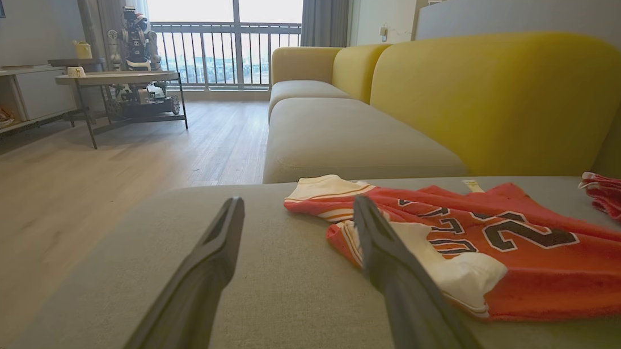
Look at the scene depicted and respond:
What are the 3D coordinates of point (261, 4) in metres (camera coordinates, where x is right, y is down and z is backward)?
(-0.618, -2.129, -3.325)

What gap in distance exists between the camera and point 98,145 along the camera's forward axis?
183.0cm

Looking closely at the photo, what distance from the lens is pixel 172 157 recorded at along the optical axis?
1671 mm

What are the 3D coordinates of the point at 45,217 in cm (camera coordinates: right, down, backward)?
(-107.5, 18.0, -104.5)

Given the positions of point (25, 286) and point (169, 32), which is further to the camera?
point (169, 32)

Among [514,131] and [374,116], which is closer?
[514,131]

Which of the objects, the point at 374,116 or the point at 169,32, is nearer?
the point at 374,116

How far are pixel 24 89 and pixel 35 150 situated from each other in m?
0.45

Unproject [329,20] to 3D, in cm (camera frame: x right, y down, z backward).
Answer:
(23.2, -187.7, -328.3)

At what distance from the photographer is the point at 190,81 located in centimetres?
359.8

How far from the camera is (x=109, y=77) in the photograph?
5.402 ft

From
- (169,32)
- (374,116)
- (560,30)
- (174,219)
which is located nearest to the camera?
(174,219)

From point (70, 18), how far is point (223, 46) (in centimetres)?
161.2

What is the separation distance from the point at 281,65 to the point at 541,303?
2.76 meters

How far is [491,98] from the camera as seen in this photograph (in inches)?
29.57

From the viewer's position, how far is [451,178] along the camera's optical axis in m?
0.56

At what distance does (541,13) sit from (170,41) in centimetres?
375.6

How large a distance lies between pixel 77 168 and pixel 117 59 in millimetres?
1403

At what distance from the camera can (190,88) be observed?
3.62 m

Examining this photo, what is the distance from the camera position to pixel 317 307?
274 millimetres

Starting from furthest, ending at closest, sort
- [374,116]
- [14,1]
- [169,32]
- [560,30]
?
[169,32]
[14,1]
[374,116]
[560,30]

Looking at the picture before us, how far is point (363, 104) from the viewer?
1.51 m

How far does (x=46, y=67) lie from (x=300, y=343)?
9.196ft
